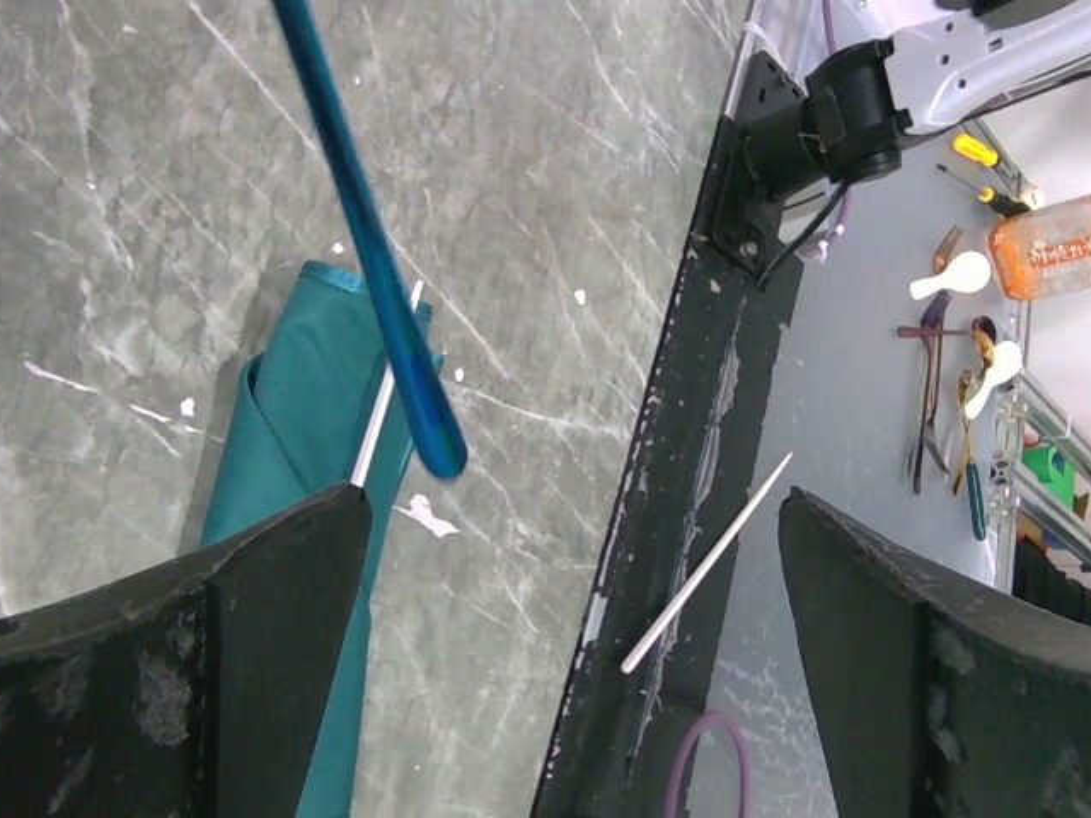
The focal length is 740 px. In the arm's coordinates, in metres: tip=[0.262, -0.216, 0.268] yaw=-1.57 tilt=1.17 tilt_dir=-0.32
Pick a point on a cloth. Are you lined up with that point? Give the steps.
Cloth: pixel (307, 391)
Where the gripper would land, going straight down: (263, 522)
Offset right in the image: about 0.008 m
Offset up in the image: about 0.061 m
Image right, in the arm's axes = (cos(yaw), sin(yaw)) = (cos(-1.57), sin(-1.57)) = (0.001, -1.000)
Image up, in the arm's axes = (-sin(yaw), cos(yaw)) = (1.000, 0.001)
Move = offset right * image right + offset up * image up = 0.008 * (0.001, -1.000) + 0.061 * (1.000, 0.001) = (0.061, -0.008) m
Target = tip + move = (0.262, -0.216) + (0.061, -0.008) = (0.323, -0.224) m
Length of the move = sqrt(0.061^2 + (-0.008)^2) = 0.062 m
Lined up (within 0.02 m)? 0.062 >= 0.02, so no
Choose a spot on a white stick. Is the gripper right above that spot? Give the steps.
White stick: pixel (730, 535)
Where the gripper would land, going straight down: (263, 522)
Offset right in the image: about 0.320 m
Offset up in the image: about -0.002 m
Image right, in the arm's axes = (cos(yaw), sin(yaw)) = (cos(-1.57), sin(-1.57)) = (0.001, -1.000)
Image up, in the arm's axes = (-sin(yaw), cos(yaw)) = (1.000, 0.001)
Move = offset right * image right + offset up * image up = 0.320 * (0.001, -1.000) + (-0.002) * (1.000, 0.001) = (-0.002, -0.320) m
Target = tip + move = (0.262, -0.216) + (-0.002, -0.320) = (0.260, -0.536) m
Length of the move = sqrt((-0.002)^2 + (-0.320)^2) = 0.320 m
Lined up (within 0.02 m)? 0.320 >= 0.02, so no
